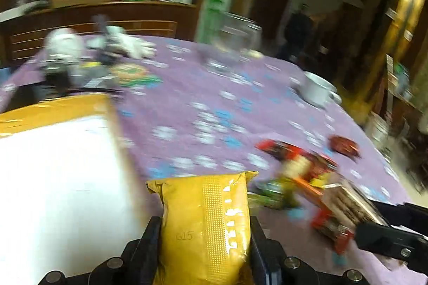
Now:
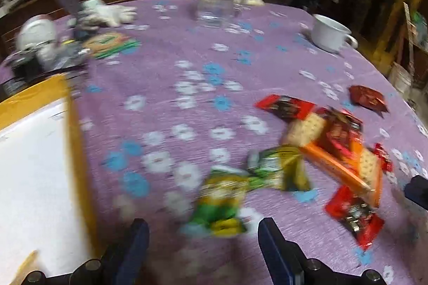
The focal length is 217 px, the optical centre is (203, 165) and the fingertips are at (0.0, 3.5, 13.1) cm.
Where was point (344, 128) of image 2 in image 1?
[324, 168]
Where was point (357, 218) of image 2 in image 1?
[335, 232]
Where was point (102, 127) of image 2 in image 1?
[142, 147]
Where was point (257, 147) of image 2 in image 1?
[258, 177]
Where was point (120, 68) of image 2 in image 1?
[147, 99]
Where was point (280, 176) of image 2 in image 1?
[276, 199]
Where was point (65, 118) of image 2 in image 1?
[106, 133]
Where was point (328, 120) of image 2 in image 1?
[311, 161]
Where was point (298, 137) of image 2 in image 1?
[289, 172]
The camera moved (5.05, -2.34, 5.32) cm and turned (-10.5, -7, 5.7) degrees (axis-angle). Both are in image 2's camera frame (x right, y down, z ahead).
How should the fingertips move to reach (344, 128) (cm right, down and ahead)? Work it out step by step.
Same point in image 1: (324, 168)
Lens distortion: too large to triangulate
Depth ≈ 18.6 cm
Right of the camera ≈ 14.5 cm
Down from the camera ≈ -3.8 cm
From the fingertips = (right, down, depth) − fingertips = (14.5, -3.8, 18.6) − (0.0, 3.5, 13.1) = (14.5, -7.3, 5.5) cm
Between the fingers? no
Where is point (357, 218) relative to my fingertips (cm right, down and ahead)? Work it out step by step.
Same point in image 1: (335, 232)
Lens distortion: significant, but it mostly cancels in the depth
With the camera's turn undone = (335, 232) rotated by (10.5, 7, -5.7) degrees = (373, 179)
Shift in y = 179 − 218 = -39 px
Pixels from centre = 179 − 165 = 14 px
Depth = (focal length × move down − pixels from centre × move ahead) ÷ shift = (217 × (-2.34) − 14 × 5.32) ÷ (-39) = (-507.78 − 74.48) ÷ (-39) = -582.26 ÷ (-39) = 14.9 cm
Right of the camera ≈ 13.4 cm
Down from the camera ≈ 4.6 cm
From the fingertips = (right, down, depth) − fingertips = (13.4, 4.6, 14.9) − (0.0, 3.5, 13.1) = (13.4, 1.1, 1.8) cm
Between the fingers? no
